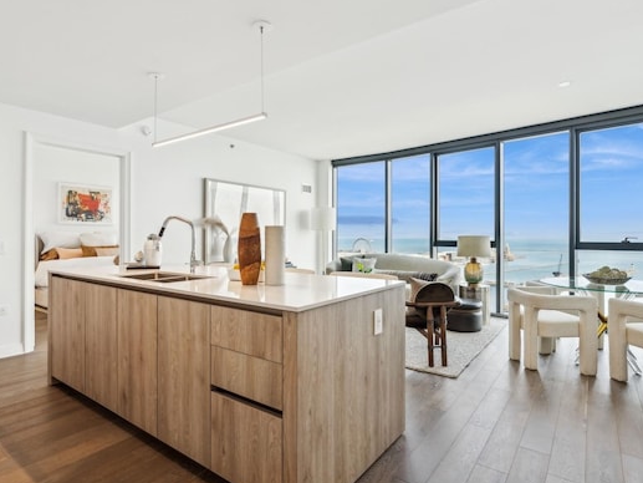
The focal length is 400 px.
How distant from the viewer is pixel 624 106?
4.40 m

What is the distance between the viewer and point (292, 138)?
5.64 meters

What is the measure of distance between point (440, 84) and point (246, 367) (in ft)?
10.1

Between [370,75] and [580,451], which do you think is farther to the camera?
[370,75]

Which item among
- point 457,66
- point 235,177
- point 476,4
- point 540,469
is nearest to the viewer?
point 540,469

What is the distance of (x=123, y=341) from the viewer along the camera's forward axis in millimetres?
2215

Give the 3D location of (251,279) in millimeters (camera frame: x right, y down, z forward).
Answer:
(-365, 198, 2073)

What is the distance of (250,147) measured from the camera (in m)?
5.92

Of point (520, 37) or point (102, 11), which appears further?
point (520, 37)

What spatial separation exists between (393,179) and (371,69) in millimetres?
3370

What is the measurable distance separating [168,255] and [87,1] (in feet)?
10.4

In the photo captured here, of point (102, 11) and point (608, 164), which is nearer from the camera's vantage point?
point (102, 11)

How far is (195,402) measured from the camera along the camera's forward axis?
182cm

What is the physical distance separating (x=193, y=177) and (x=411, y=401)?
3.78 m

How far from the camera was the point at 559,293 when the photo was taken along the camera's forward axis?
4.43m

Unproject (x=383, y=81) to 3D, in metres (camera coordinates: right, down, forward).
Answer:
(0.55, -1.43, 3.57)

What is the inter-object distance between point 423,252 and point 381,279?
398 centimetres

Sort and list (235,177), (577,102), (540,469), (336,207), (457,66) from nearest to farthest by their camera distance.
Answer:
(540,469)
(457,66)
(577,102)
(235,177)
(336,207)

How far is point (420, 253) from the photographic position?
622 centimetres

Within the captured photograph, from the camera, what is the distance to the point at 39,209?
6246mm

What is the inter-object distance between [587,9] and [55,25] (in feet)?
10.4

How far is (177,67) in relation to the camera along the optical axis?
9.40 feet

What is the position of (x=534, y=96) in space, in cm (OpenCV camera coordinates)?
(209, -143, 398)
